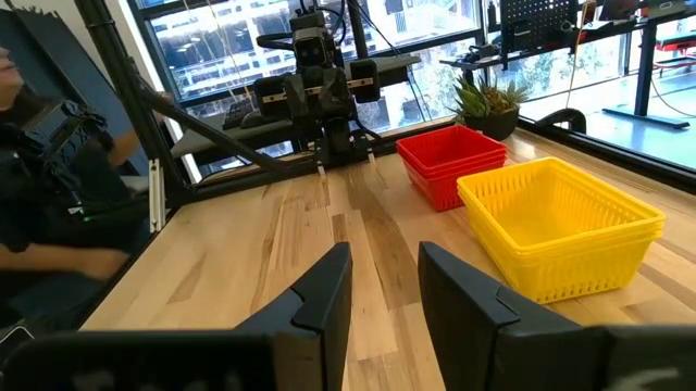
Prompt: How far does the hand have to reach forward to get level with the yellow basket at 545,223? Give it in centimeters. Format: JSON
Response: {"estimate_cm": 26.1}

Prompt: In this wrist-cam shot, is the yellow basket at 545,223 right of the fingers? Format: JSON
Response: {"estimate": true}

